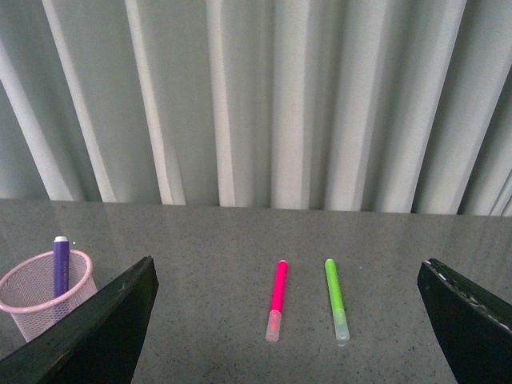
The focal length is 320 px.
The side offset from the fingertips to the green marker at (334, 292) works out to 0.098m to the right.
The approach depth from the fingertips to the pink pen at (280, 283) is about 0.251m.
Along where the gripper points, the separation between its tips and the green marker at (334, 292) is 0.233m.
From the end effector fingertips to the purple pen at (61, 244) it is 0.347m.
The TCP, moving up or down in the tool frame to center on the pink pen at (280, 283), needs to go 0.262m down.
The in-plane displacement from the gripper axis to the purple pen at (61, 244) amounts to 0.230m to the left and 0.157m down.
